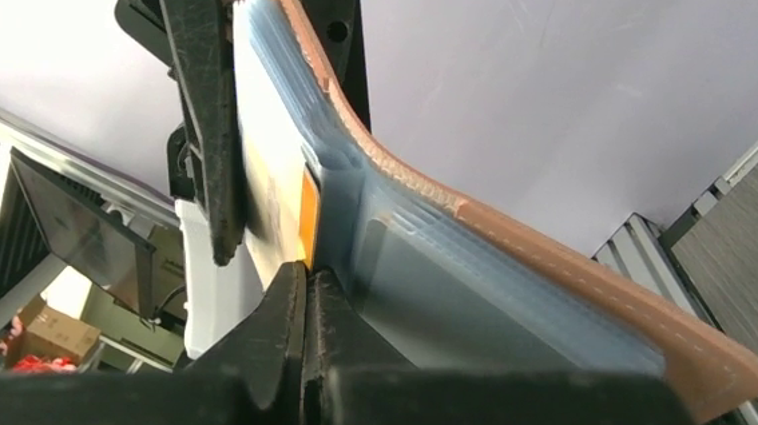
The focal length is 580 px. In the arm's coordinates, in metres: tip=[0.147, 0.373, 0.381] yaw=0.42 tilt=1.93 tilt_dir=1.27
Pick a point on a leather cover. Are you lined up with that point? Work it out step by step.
Leather cover: at (714, 372)
Going straight down, the gripper lands: below the picture
Error right in the picture ≈ 0.030 m
Error up in the picture ≈ -0.068 m, after correcting for the viewing angle (in raw pixels, the point is above the landing spot)
Picture right, in the arm's axes = (cos(yaw), sin(yaw)) = (cos(0.42), sin(0.42)) = (0.913, 0.408)
Picture up, in the arm's axes = (-sin(yaw), cos(yaw)) = (-0.408, 0.913)
Move = error right × picture right + error up × picture up = 0.030 × (0.913, 0.408) + (-0.068) × (-0.408, 0.913) = (0.055, -0.050) m
Goal = tip + move = (0.147, 0.373) + (0.055, -0.050) = (0.202, 0.323) m
Length of the move = √(0.055² + (-0.050)²) = 0.074 m
Lined up (within 0.02 m)? 0.074 ≥ 0.02, so no
